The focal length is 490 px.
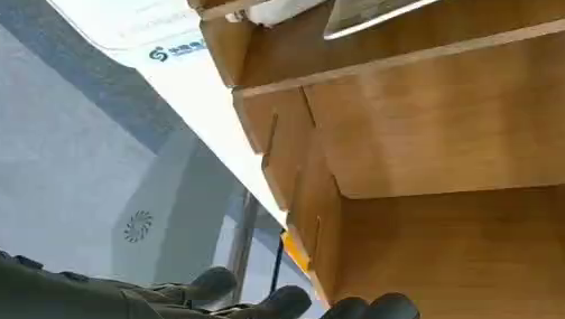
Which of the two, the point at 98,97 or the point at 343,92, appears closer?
the point at 343,92

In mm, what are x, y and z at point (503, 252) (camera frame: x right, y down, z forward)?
(85, 36, 186)

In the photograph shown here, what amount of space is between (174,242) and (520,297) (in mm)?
1066

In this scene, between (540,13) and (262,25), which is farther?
(262,25)

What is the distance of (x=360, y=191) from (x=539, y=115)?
0.081m

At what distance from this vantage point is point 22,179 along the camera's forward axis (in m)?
2.317

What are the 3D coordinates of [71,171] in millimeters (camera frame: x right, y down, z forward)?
(-953, 57, 2160)

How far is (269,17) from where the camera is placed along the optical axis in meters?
0.157

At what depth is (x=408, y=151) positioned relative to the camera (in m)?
0.202

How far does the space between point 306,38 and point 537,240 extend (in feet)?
0.384

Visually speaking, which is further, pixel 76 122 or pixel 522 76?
pixel 76 122

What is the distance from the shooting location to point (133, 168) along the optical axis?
204.3cm

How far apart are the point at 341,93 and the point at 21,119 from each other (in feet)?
6.365

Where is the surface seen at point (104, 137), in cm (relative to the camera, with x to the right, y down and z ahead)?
(-68.6, -8.5, 186.2)

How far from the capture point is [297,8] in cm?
15.4

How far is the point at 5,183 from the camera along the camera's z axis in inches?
93.95

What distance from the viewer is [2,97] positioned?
1.738 metres

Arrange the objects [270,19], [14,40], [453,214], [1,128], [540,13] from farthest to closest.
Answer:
[1,128] > [14,40] > [453,214] > [270,19] > [540,13]

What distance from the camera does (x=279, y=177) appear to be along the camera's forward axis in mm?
171

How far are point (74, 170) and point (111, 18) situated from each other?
6.954ft

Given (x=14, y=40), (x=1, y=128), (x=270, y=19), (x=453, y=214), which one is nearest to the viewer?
(x=270, y=19)

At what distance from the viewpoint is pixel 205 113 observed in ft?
1.071

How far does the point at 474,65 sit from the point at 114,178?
214.9cm
